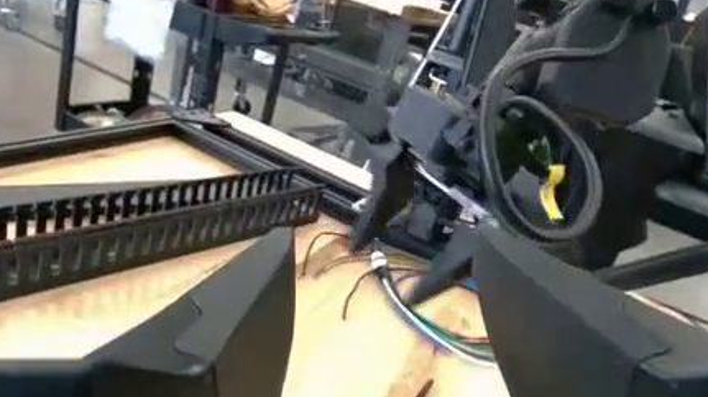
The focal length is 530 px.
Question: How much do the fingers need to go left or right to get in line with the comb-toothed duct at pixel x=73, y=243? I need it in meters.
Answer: Left: 0.207 m.

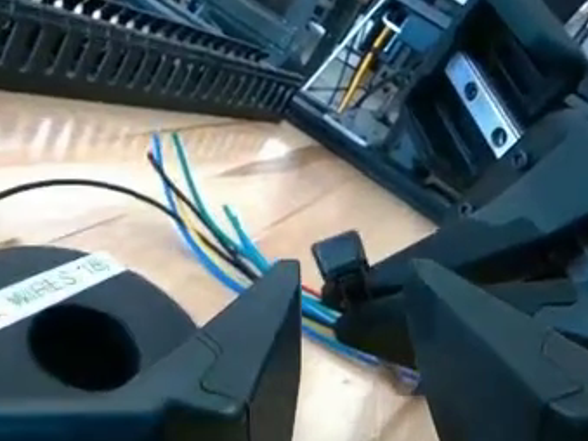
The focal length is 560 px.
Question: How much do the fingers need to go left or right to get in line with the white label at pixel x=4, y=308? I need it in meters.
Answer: Left: 0.077 m.

